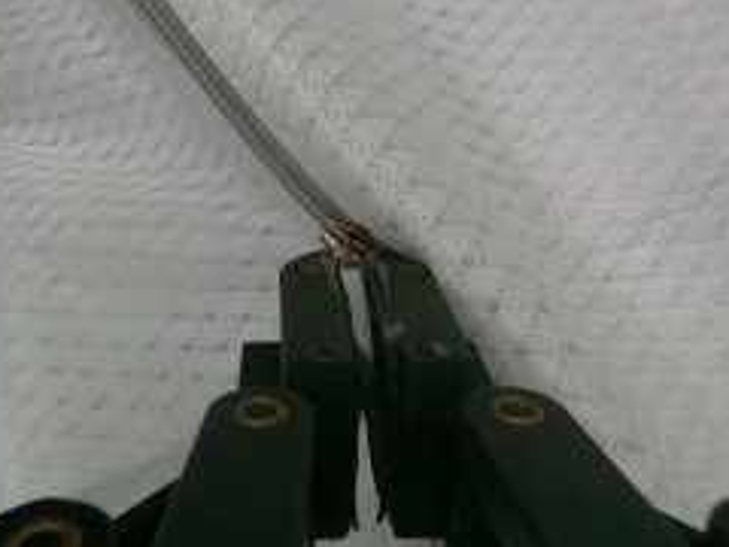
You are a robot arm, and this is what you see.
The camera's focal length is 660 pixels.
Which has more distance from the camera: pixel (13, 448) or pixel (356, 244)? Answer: Pixel (13, 448)
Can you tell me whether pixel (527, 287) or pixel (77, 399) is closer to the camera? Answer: Pixel (527, 287)
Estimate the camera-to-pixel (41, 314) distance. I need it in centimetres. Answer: 14.0 cm
